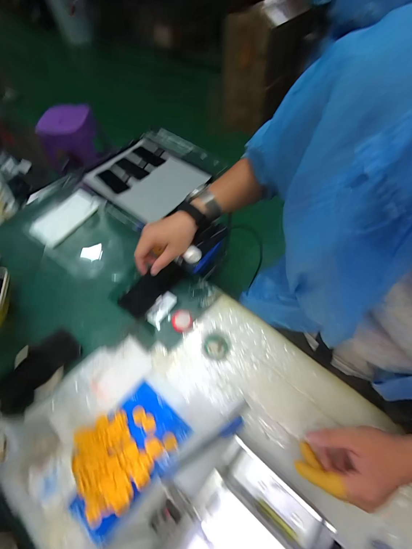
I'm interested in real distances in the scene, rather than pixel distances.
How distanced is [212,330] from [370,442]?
0.27 metres

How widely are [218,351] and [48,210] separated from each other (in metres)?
0.56

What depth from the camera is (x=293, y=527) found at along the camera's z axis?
0.25 meters

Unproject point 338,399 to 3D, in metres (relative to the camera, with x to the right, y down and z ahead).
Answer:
(0.211, 0.199, 0.377)

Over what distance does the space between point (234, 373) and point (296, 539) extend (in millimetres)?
197

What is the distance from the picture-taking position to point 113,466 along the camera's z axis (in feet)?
1.10

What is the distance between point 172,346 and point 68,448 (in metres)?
0.20

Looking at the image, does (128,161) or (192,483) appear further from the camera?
(128,161)

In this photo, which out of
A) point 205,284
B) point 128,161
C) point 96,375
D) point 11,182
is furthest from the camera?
point 11,182

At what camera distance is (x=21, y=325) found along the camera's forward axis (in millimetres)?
555

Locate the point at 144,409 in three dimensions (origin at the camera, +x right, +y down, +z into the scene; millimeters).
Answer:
(-99, 217, 380)

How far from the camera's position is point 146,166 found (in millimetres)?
846

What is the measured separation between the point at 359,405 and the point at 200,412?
250mm

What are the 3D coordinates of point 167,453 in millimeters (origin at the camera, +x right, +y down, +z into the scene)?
(-56, 262, 345)

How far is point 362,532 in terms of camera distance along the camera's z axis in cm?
30.5

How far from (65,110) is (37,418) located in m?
1.40

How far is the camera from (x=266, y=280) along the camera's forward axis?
0.54 meters

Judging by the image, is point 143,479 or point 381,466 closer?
point 381,466

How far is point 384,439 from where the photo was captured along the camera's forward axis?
295mm

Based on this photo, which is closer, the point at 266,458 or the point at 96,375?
the point at 266,458

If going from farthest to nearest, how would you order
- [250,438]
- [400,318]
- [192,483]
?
1. [250,438]
2. [192,483]
3. [400,318]

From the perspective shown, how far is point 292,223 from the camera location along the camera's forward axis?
0.31 m

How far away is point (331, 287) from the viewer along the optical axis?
0.29 metres
